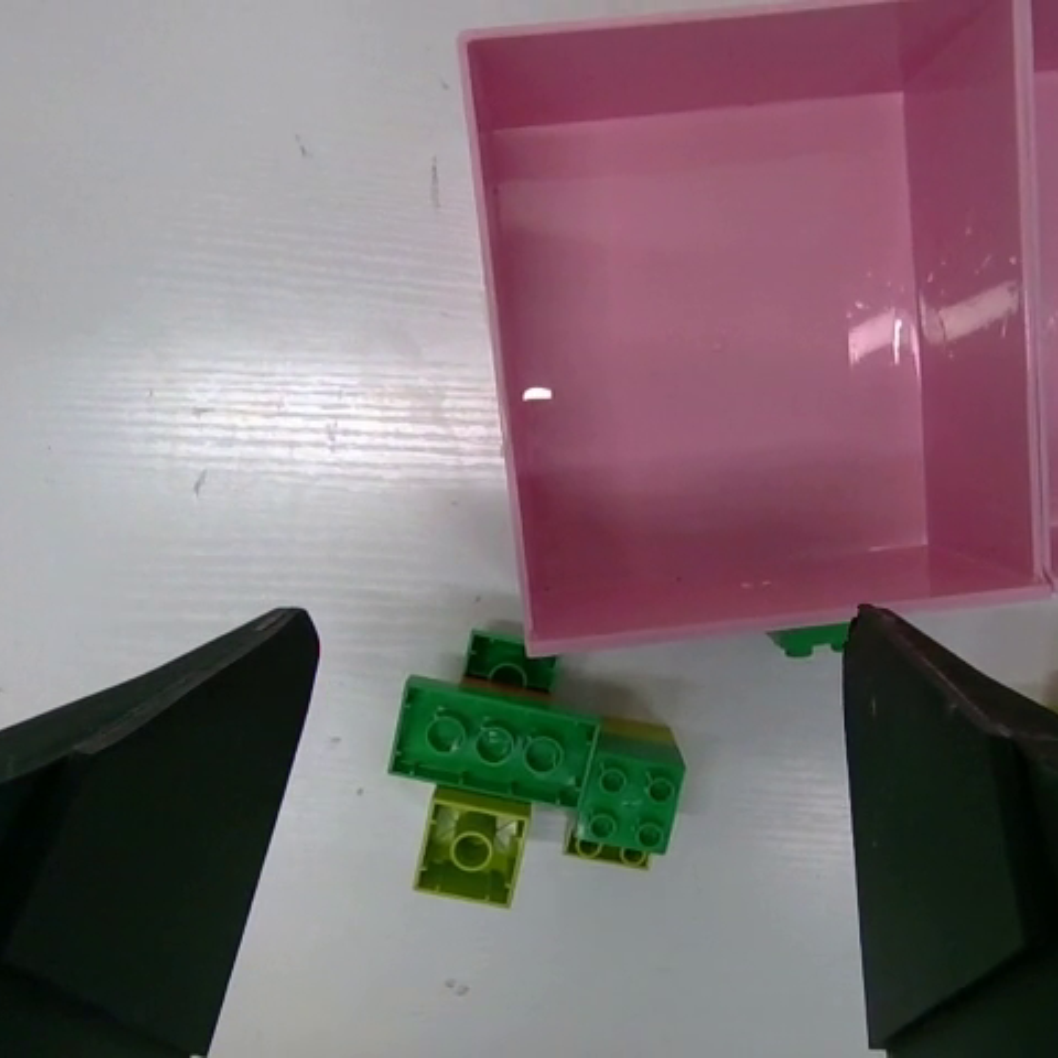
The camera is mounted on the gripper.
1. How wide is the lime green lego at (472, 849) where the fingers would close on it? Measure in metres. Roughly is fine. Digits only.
0.03
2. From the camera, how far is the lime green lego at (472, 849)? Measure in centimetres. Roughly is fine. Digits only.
28
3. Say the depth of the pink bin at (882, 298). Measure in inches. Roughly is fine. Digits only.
12
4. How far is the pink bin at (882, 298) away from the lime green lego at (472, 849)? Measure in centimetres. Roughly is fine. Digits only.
23
